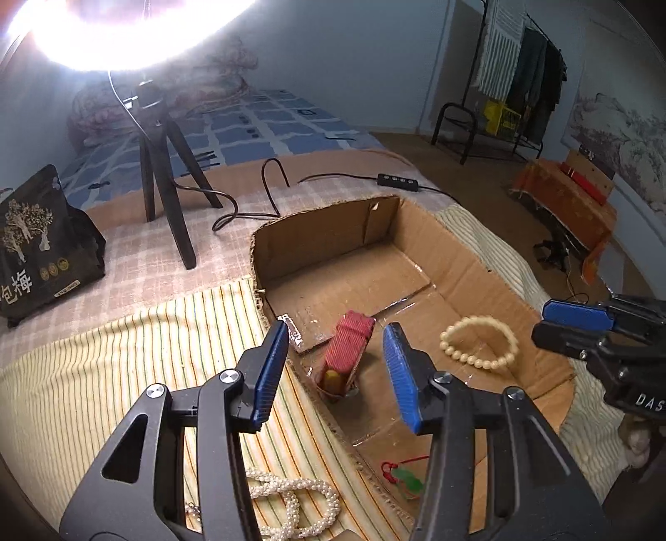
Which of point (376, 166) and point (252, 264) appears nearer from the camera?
point (252, 264)

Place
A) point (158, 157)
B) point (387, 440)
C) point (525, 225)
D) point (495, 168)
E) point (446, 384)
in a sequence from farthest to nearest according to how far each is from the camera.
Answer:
point (495, 168), point (525, 225), point (158, 157), point (387, 440), point (446, 384)

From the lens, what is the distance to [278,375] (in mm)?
89

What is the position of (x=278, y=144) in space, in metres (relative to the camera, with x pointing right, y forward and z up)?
(-0.125, 0.531, 0.269)

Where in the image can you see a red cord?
(388, 474)

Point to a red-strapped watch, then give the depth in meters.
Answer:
[348, 358], 0.149 meters

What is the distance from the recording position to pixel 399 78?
1.443 metres

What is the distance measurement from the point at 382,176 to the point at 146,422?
42.5 cm

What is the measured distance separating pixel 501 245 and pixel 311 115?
2.423 feet

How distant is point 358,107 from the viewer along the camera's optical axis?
1.528m

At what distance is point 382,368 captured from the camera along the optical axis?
18.9 centimetres

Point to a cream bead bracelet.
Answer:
(479, 343)

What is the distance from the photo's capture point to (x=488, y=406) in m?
0.063

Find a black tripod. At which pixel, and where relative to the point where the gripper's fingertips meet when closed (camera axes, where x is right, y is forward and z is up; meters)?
[167, 183], offset (-0.167, 0.080, 0.114)

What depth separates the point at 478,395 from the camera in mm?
69

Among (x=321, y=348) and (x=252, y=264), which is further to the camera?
(x=321, y=348)

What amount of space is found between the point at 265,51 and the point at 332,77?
463 mm

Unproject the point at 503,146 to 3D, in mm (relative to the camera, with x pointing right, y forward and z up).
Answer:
(1855, 2129, 1268)

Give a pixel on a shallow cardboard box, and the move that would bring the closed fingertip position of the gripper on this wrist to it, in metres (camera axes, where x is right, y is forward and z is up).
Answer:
(470, 258), offset (0.125, 0.080, 0.039)

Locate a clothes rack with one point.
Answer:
(520, 83)

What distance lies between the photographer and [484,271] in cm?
20.0

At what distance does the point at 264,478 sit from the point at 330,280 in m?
0.180

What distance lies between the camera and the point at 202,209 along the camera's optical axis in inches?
12.38
